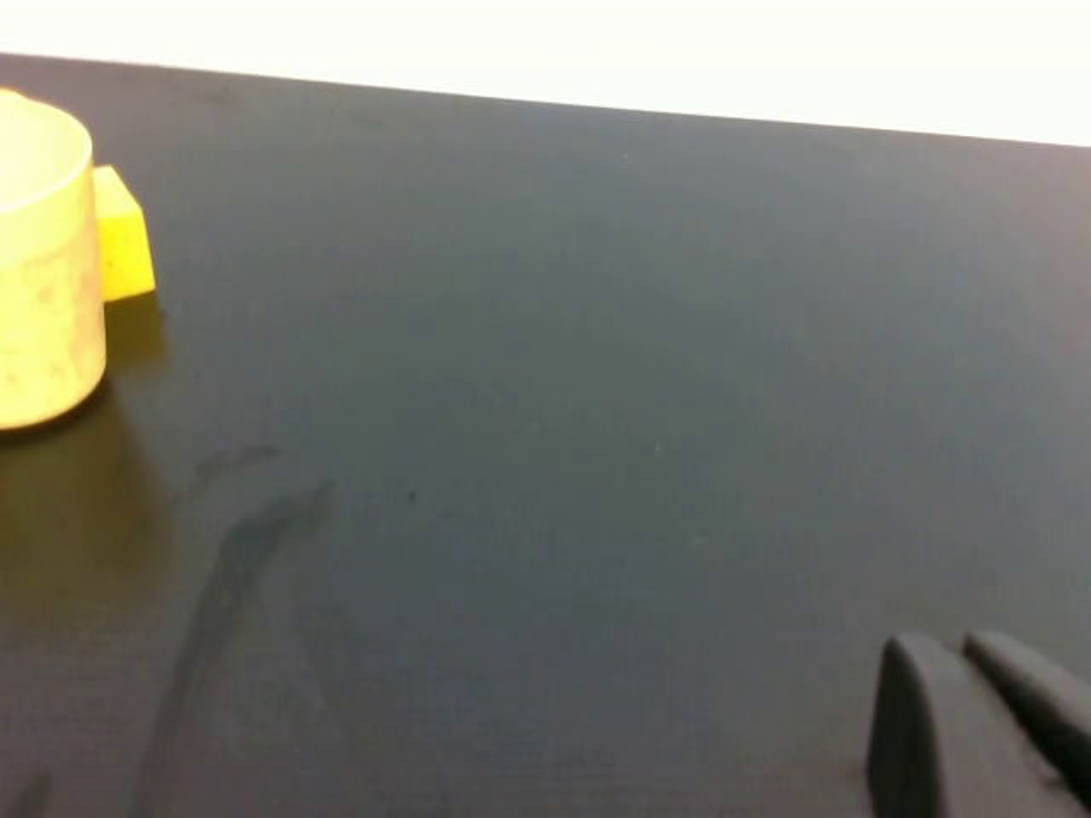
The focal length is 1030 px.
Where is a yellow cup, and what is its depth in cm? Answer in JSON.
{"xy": [43, 282], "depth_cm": 31.8}
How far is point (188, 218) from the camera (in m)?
0.45
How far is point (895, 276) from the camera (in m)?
0.47
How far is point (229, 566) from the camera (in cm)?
30.8
